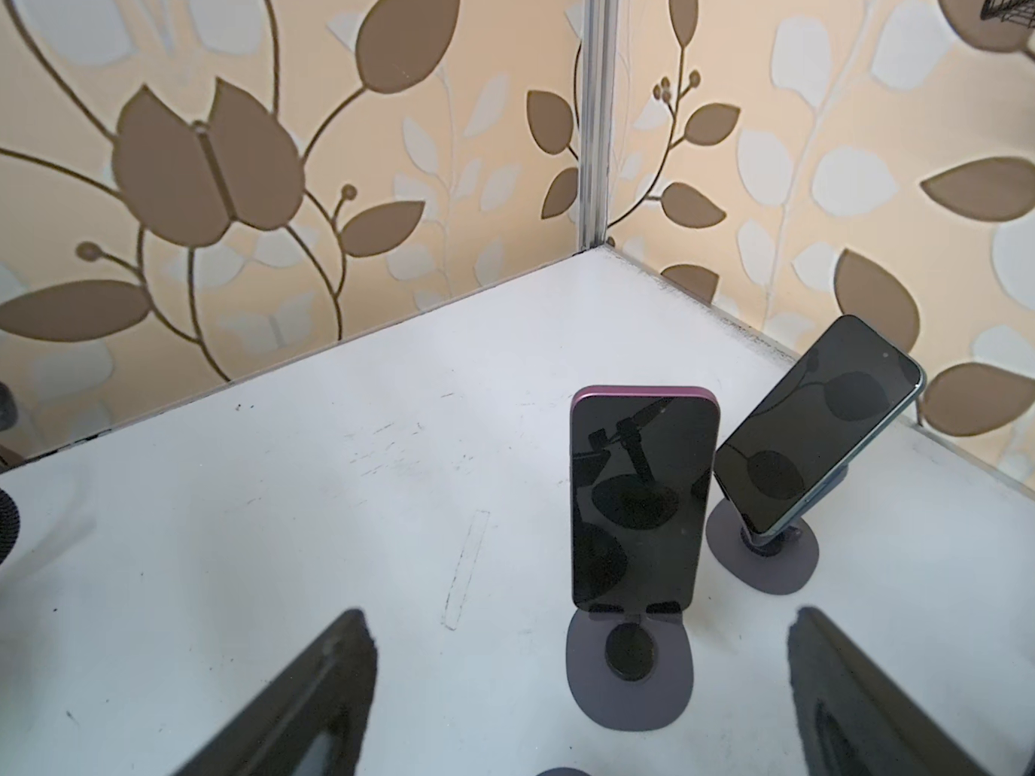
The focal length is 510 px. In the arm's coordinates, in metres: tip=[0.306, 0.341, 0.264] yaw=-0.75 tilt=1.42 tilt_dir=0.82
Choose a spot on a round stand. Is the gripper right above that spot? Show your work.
Round stand: at (611, 647)
Where the gripper would land: below the image
Error right in the image ≈ 0.034 m
Error up in the image ≈ 0.118 m
Image right, in the arm's axes = (cos(yaw), sin(yaw)) = (cos(-0.75), sin(-0.75)) = (0.732, -0.682)
Image up, in the arm's axes = (-sin(yaw), cos(yaw)) = (0.682, 0.732)
Move = error right · image right + error up · image up = 0.034 · (0.732, -0.682) + 0.118 · (0.682, 0.732) = (0.105, 0.063) m
Target = tip + move = (0.306, 0.341) + (0.105, 0.063) = (0.411, 0.404) m
Length of the move = √(0.105² + 0.063²) = 0.122 m
Lined up (within 0.02 m)? 0.122 ≥ 0.02, so no
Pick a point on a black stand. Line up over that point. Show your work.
Black stand: at (777, 565)
Where the gripper would land: below the image
Error right in the image ≈ 0.164 m
Error up in the image ≈ 0.176 m
Image right, in the arm's axes = (cos(yaw), sin(yaw)) = (cos(-0.75), sin(-0.75)) = (0.732, -0.682)
Image up, in the arm's axes = (-sin(yaw), cos(yaw)) = (0.682, 0.732)
Move = error right · image right + error up · image up = 0.164 · (0.732, -0.682) + 0.176 · (0.682, 0.732) = (0.240, 0.017) m
Target = tip + move = (0.306, 0.341) + (0.240, 0.017) = (0.546, 0.358) m
Length of the move = √(0.240² + 0.017²) = 0.241 m
Lined up already (within 0.02 m)? 0.241 ≥ 0.02, so no
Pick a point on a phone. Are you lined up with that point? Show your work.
Phone: at (857, 381)
Where the gripper would land: below the image
Error right in the image ≈ 0.185 m
Error up in the image ≈ 0.205 m
Image right, in the arm's axes = (cos(yaw), sin(yaw)) = (cos(-0.75), sin(-0.75)) = (0.732, -0.682)
Image up, in the arm's axes = (-sin(yaw), cos(yaw)) = (0.682, 0.732)
Move = error right · image right + error up · image up = 0.185 · (0.732, -0.682) + 0.205 · (0.682, 0.732) = (0.275, 0.024) m
Target = tip + move = (0.306, 0.341) + (0.275, 0.024) = (0.581, 0.365) m
Length of the move = √(0.275² + 0.024²) = 0.276 m
Lined up (within 0.02 m)? 0.276 ≥ 0.02, so no
